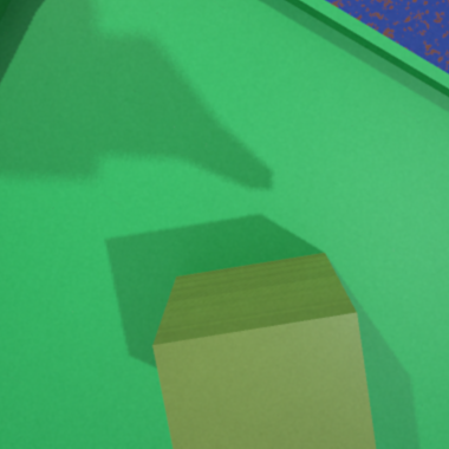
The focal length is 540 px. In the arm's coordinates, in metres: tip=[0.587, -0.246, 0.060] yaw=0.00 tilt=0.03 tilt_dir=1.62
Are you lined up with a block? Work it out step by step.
Block: pixel (264, 359)
Going straight down, the gripper lands at: (243, 253)
Offset right in the picture ≈ 0.005 m
Offset up in the picture ≈ -0.011 m
Picture right, in the arm's axes = (cos(yaw), sin(yaw)) = (cos(0.00), sin(0.00)) = (1.000, 0.000)
Picture up, in the arm's axes = (-sin(yaw), cos(yaw)) = (0.000, 1.000)
Move = offset right × picture right + offset up × picture up = 0.005 × (1.000, 0.000) + (-0.011) × (0.000, 1.000) = (0.005, -0.011) m
New position = tip + move = (0.587, -0.246) + (0.005, -0.011) = (0.592, -0.257) m
Length of the move = √(0.005² + (-0.011)²) = 0.012 m
Lined up (within 0.02 m)? 0.012 < 0.02, so yes
